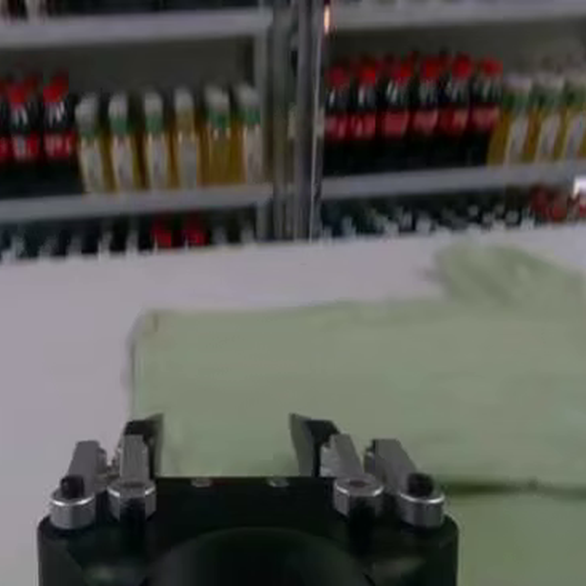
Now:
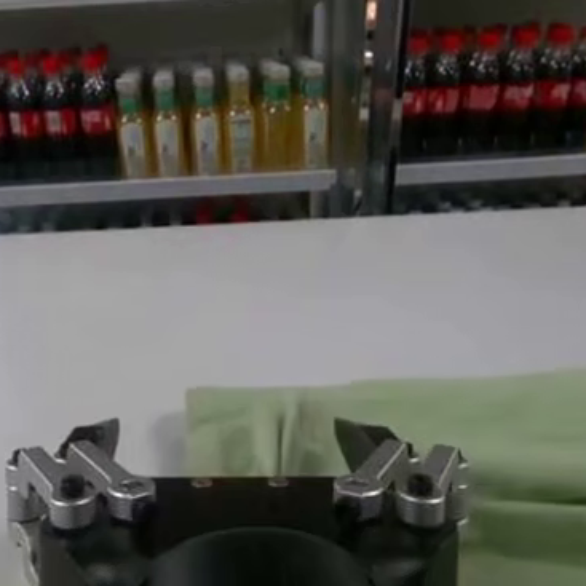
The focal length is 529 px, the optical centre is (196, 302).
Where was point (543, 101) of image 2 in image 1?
[447, 125]
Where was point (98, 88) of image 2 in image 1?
[58, 115]
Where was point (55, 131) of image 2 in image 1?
[20, 155]
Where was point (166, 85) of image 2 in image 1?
[120, 112]
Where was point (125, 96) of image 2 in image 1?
[83, 122]
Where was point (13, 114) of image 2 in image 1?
out of view
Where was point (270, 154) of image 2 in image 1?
[214, 173]
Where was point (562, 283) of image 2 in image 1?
[402, 300]
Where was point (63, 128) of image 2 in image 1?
[28, 152]
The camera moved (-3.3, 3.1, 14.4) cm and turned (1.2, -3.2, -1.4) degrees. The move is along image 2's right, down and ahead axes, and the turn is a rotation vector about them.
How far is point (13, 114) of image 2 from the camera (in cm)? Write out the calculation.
Same point in image 1: out of view, so can't triangulate
Estimated depth ≈ 101.9 cm
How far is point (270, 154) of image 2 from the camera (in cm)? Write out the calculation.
Same point in image 1: (214, 173)
Lens distortion: small
With the camera's turn undone = (214, 173) rotated by (-1.2, 3.2, 1.4) degrees = (247, 185)
Disparity in y = 185 - 154 = 31 px
Pixels from centre = 185 - 302 = -117 px
Depth = (focal length * move down - pixels from centre * move ahead) / disparity = (529 * 3.1 - (-117) * 14.4) / 31 = (1639.9 - (-1684.8)) / 31 = 3324.7 / 31 = 107.2 cm
